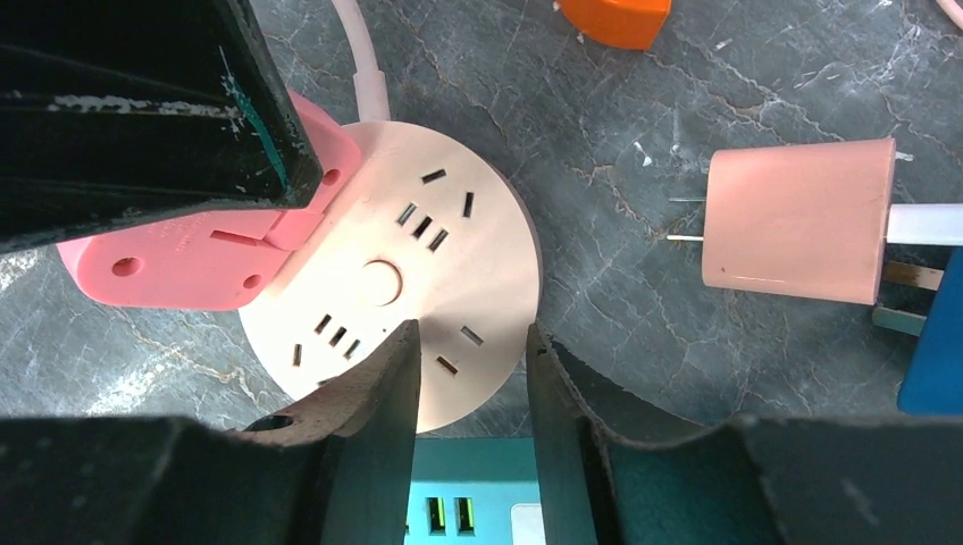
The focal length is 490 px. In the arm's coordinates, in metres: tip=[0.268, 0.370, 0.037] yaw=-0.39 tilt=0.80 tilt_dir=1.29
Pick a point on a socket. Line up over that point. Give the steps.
Socket: pixel (419, 252)
Where the gripper would land: (474, 328)
Error right in the image ≈ -0.017 m
Error up in the image ≈ 0.023 m
Image right, in the arm's axes = (cos(yaw), sin(yaw)) = (cos(-0.39), sin(-0.39)) = (0.925, -0.380)
Image up, in the arm's axes = (-sin(yaw), cos(yaw)) = (0.380, 0.925)
Move = error right · image right + error up · image up = -0.017 · (0.925, -0.380) + 0.023 · (0.380, 0.925) = (-0.007, 0.028) m
New position = tip + move = (0.268, 0.370) + (-0.007, 0.028) = (0.261, 0.398) m
Length of the move = √((-0.007)² + 0.028²) = 0.029 m
Already lined up (within 0.02 m)? 0.029 ≥ 0.02, so no
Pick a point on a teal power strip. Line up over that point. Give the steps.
Teal power strip: pixel (472, 500)
Where the gripper would land: (474, 328)
Error right in the image ≈ -0.001 m
Error up in the image ≈ -0.056 m
Image right, in the arm's axes = (cos(yaw), sin(yaw)) = (cos(-0.39), sin(-0.39)) = (0.925, -0.380)
Image up, in the arm's axes = (-sin(yaw), cos(yaw)) = (0.380, 0.925)
Move = error right · image right + error up · image up = -0.001 · (0.925, -0.380) + (-0.056) · (0.380, 0.925) = (-0.022, -0.051) m
New position = tip + move = (0.268, 0.370) + (-0.022, -0.051) = (0.246, 0.319) m
Length of the move = √((-0.022)² + (-0.051)²) = 0.056 m
Already lined up (within 0.02 m)? 0.056 ≥ 0.02, so no
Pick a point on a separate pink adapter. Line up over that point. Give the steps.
Separate pink adapter: pixel (195, 261)
Where the gripper would land: (474, 328)
Error right in the image ≈ -0.068 m
Error up in the image ≈ 0.023 m
Image right, in the arm's axes = (cos(yaw), sin(yaw)) = (cos(-0.39), sin(-0.39)) = (0.925, -0.380)
Image up, in the arm's axes = (-sin(yaw), cos(yaw)) = (0.380, 0.925)
Move = error right · image right + error up · image up = -0.068 · (0.925, -0.380) + 0.023 · (0.380, 0.925) = (-0.054, 0.047) m
New position = tip + move = (0.268, 0.370) + (-0.054, 0.047) = (0.214, 0.417) m
Length of the move = √((-0.054)² + 0.047²) = 0.072 m
Already lined up (within 0.02 m)? 0.072 ≥ 0.02, so no
